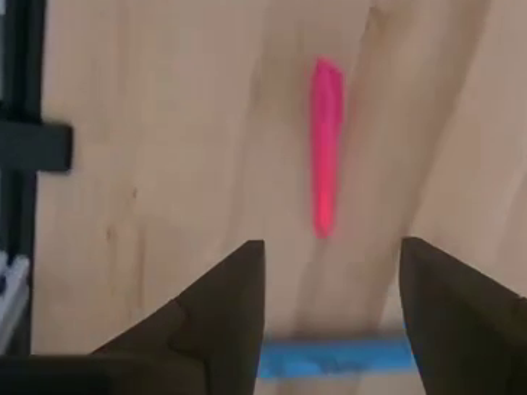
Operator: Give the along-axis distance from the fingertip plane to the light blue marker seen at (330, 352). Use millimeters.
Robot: Something like 107 mm.
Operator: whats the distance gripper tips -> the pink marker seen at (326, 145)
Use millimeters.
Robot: 119 mm, roughly.
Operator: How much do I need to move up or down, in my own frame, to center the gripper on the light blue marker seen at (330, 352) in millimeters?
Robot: It's 120 mm down.
